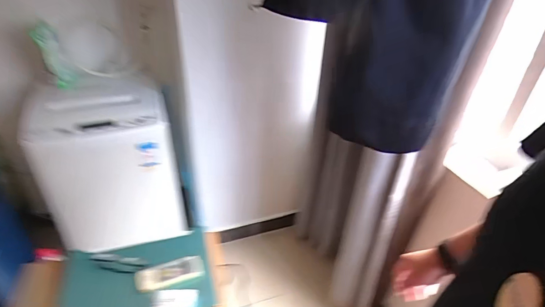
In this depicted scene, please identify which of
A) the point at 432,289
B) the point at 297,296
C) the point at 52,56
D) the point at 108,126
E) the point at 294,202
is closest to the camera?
the point at 432,289

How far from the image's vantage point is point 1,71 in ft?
5.517

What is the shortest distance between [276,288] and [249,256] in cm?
23.0

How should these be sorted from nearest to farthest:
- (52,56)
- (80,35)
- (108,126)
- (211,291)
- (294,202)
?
(211,291)
(108,126)
(52,56)
(80,35)
(294,202)

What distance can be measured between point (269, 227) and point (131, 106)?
1.066 meters

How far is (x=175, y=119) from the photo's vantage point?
1966 millimetres

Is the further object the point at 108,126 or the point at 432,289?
the point at 108,126

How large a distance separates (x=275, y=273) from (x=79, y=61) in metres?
1.508

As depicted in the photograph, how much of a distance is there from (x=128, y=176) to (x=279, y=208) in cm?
90.5

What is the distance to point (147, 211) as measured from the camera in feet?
5.460

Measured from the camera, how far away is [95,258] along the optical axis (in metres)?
0.862

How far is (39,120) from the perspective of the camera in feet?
4.257

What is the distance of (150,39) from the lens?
1.505 meters

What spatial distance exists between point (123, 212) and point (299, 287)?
0.989m

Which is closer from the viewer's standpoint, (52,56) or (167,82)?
(52,56)

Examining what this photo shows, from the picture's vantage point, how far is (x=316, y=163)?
6.352ft

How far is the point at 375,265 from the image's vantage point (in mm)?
1347

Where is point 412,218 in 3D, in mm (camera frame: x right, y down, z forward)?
(504, 234, 1214)

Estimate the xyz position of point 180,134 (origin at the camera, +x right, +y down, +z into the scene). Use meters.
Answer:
(-0.511, -0.105, 1.888)

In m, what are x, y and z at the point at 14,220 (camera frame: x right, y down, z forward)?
(-1.157, 0.299, 1.517)

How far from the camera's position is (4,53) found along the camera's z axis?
5.311 ft

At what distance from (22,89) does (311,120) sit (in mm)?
1525

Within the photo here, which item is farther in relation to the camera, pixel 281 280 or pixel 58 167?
pixel 281 280
